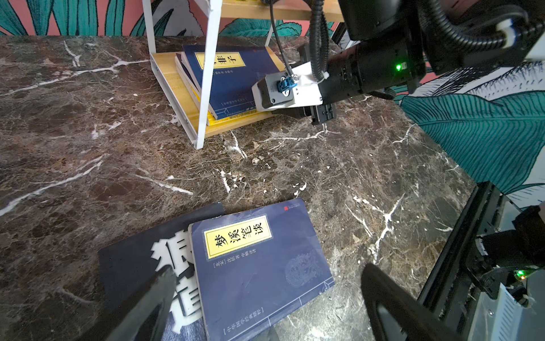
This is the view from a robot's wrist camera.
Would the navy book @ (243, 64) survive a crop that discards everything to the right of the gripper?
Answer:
Yes
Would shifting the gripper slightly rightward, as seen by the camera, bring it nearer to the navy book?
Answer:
No
